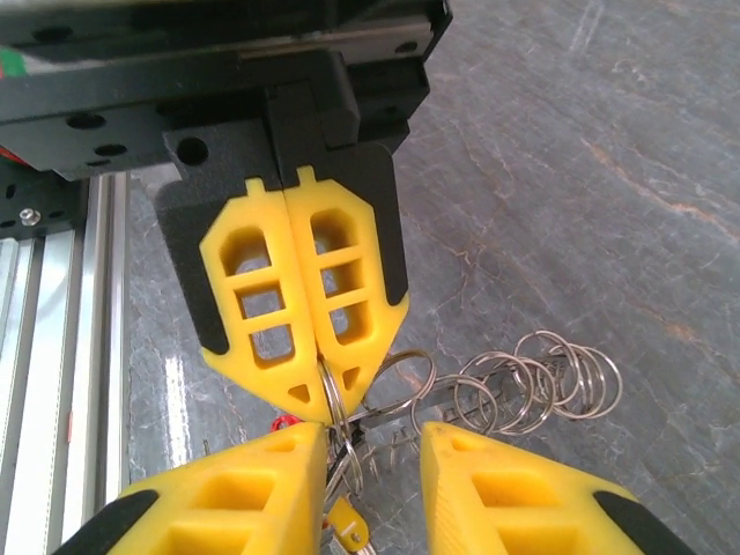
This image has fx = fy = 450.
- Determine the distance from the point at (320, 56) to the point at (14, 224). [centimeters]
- About 35.4 centimeters.
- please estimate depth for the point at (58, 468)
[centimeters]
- About 26.1 centimeters.
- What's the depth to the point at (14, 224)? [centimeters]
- About 34.0 centimeters.
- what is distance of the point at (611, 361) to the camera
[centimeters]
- About 28.9 centimeters.
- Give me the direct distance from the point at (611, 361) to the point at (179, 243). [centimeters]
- About 28.0 centimeters.
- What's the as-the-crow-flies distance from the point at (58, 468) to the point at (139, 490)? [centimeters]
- About 26.1 centimeters.
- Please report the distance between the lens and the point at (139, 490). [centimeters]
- About 6.4 centimeters.
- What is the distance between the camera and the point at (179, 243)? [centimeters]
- About 9.7 centimeters.
